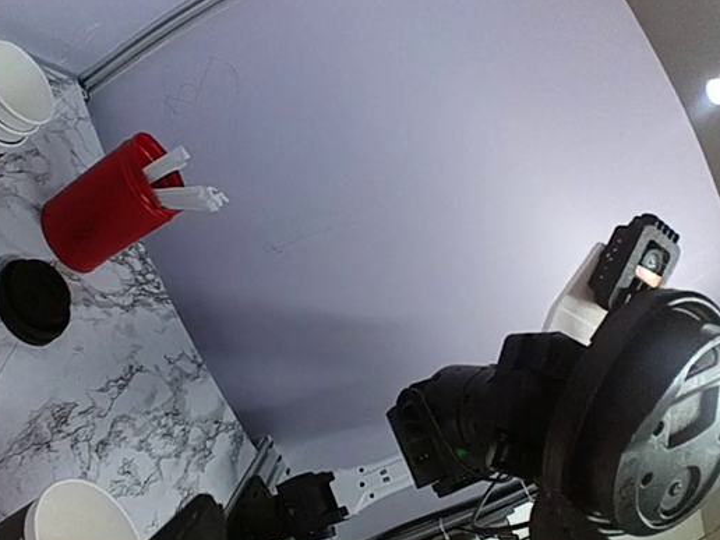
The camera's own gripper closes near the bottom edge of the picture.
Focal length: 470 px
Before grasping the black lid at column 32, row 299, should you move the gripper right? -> nope
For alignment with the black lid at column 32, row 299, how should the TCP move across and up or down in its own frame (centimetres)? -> The sideways and vertical offset from the gripper's axis to the black lid at column 32, row 299 is 32.5 centimetres left and 9.0 centimetres down.
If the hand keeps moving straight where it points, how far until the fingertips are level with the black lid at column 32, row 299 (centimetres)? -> The gripper's remaining advance to be level with the black lid at column 32, row 299 is 26.3 centimetres.
